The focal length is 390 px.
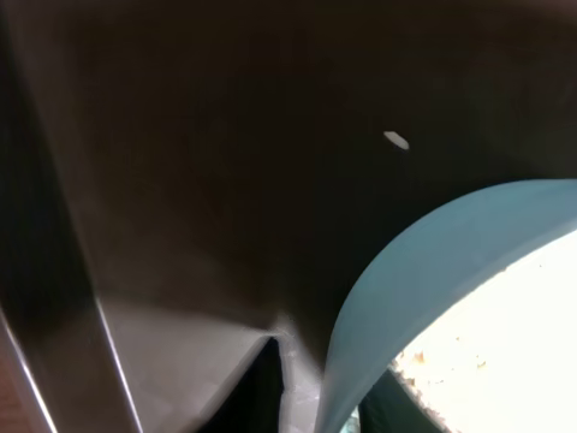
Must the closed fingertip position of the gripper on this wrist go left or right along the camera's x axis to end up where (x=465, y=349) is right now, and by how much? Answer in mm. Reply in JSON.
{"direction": "right", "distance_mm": 44}

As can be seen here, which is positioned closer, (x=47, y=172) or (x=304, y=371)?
(x=47, y=172)

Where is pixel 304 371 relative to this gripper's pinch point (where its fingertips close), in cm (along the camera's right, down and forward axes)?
(-0.2, 1.0, 1.7)

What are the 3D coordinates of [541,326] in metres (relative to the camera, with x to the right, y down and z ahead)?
(0.070, 0.030, 0.102)

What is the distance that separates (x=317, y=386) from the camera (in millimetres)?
114

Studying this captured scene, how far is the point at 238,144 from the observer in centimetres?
9.0

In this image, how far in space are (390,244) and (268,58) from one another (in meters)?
0.053

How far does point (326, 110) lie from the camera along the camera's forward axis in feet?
0.290

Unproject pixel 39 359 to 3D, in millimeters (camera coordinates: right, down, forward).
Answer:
(-66, 38, 107)

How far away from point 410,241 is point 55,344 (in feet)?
0.312

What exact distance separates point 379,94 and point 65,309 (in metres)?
0.094

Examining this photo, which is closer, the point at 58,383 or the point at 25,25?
the point at 25,25

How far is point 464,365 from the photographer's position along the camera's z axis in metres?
0.109

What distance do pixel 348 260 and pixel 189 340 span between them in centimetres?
4.8

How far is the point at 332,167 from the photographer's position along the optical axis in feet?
0.304

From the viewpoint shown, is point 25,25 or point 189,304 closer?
point 25,25

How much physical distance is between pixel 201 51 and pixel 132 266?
54 mm

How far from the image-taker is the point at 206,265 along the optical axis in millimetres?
100

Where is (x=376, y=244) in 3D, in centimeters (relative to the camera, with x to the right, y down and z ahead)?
(2.3, 0.7, 10.0)

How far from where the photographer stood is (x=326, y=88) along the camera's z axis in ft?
0.285

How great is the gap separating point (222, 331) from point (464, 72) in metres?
0.089

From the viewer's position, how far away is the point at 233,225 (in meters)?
0.097

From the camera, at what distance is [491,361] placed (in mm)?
108

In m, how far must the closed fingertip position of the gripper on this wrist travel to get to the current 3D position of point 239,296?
0.024
